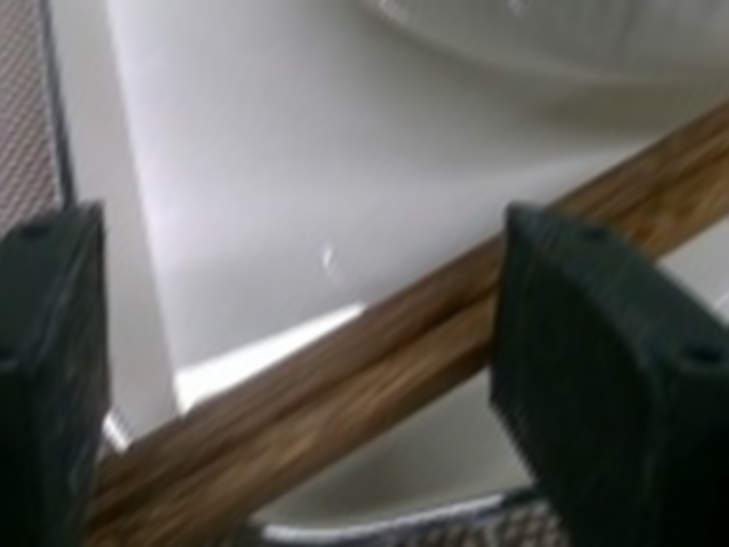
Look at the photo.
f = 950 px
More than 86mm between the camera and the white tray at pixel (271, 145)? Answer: Yes
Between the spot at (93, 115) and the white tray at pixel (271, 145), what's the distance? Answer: Straight line: 30mm.
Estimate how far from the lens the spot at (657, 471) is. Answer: Maybe 75mm.
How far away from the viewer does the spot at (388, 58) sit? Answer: The depth is 164mm.
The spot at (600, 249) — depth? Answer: Roughly 92mm.
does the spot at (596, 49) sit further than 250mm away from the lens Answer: No
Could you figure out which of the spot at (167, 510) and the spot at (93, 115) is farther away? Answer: It's the spot at (93, 115).
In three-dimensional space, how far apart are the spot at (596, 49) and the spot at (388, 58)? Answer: Around 56mm.
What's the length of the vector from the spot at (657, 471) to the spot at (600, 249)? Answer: I'd say 24mm.
